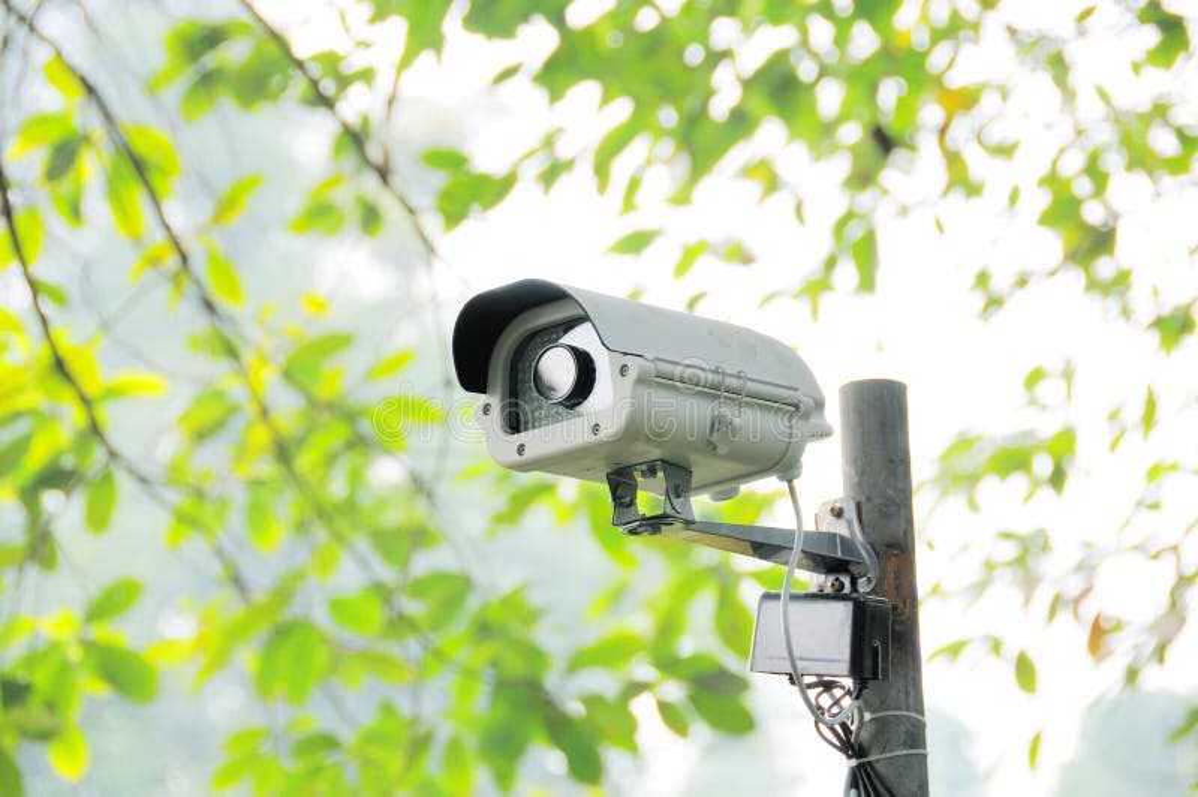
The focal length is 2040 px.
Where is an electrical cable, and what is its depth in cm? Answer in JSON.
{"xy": [788, 635], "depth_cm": 146.1}
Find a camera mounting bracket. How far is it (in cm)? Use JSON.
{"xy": [740, 538], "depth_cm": 146.6}
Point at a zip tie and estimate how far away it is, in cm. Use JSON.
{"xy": [882, 757], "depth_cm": 149.3}
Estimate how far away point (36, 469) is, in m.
2.149
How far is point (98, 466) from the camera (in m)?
2.144
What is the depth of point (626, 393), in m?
1.353
